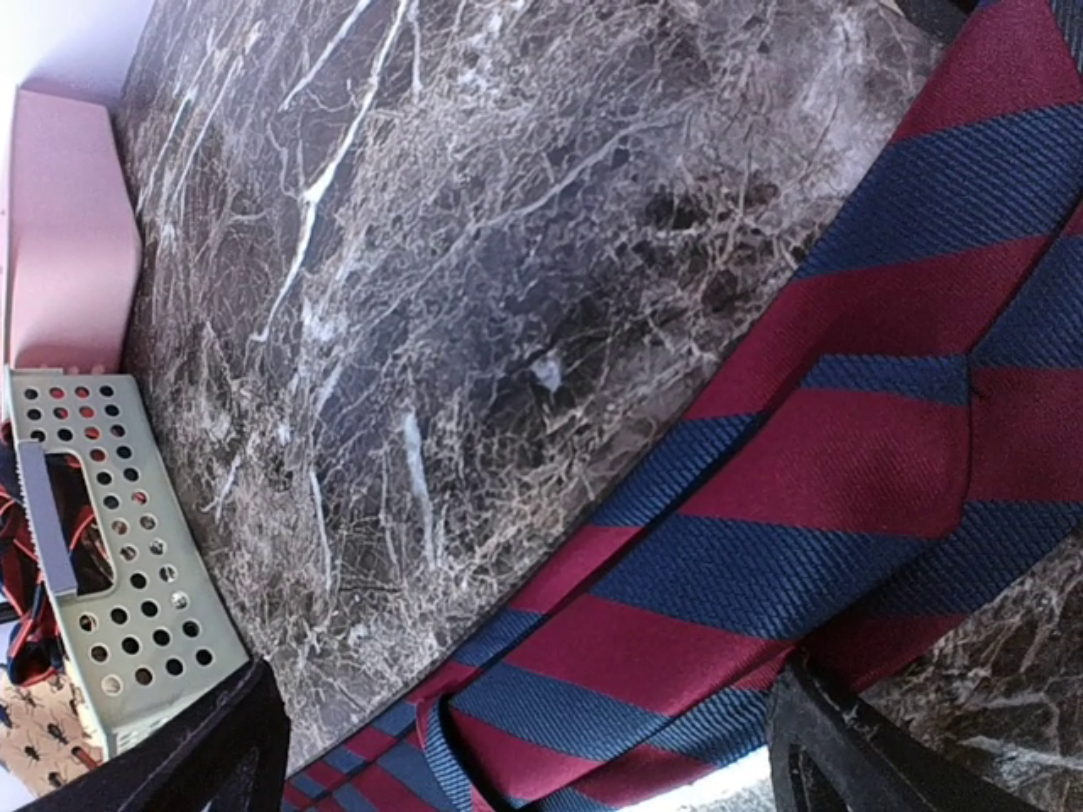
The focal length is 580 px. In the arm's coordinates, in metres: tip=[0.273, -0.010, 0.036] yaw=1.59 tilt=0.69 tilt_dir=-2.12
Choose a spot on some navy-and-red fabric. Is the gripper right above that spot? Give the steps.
Navy-and-red fabric: pixel (870, 472)
Going straight down, the gripper lands at: (577, 660)
Gap right in the picture: about 0.050 m
Gap up in the picture: about 0.044 m
Picture right, in the arm's axes = (cos(yaw), sin(yaw)) = (cos(1.59), sin(1.59)) = (-0.019, 1.000)
Picture up, in the arm's axes = (-sin(yaw), cos(yaw)) = (-1.000, -0.019)
Move = gap right * picture right + gap up * picture up = 0.050 * (-0.019, 1.000) + 0.044 * (-1.000, -0.019) = (-0.045, 0.049) m
Goal = tip + move = (0.273, -0.010) + (-0.045, 0.049) = (0.228, 0.039) m
Distance to move = sqrt((-0.045)^2 + 0.049^2) = 0.067 m
Lined up (within 0.02 m)? 0.067 >= 0.02, so no
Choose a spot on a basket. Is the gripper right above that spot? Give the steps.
Basket: pixel (153, 641)
Going straight down, the gripper lands at: (577, 660)
Gap right in the picture: about -0.191 m
Gap up in the picture: about -0.059 m (as if seen from straight overhead; perspective puts the point's pixel above the landing spot)
Picture right, in the arm's axes = (cos(yaw), sin(yaw)) = (cos(1.59), sin(1.59)) = (-0.019, 1.000)
Picture up, in the arm's axes = (-sin(yaw), cos(yaw)) = (-1.000, -0.019)
Move = gap right * picture right + gap up * picture up = -0.191 * (-0.019, 1.000) + (-0.059) * (-1.000, -0.019) = (0.063, -0.190) m
Goal = tip + move = (0.273, -0.010) + (0.063, -0.190) = (0.336, -0.200) m
Distance to move = sqrt(0.063^2 + (-0.190)^2) = 0.200 m
Lined up (within 0.02 m)? 0.200 >= 0.02, so no
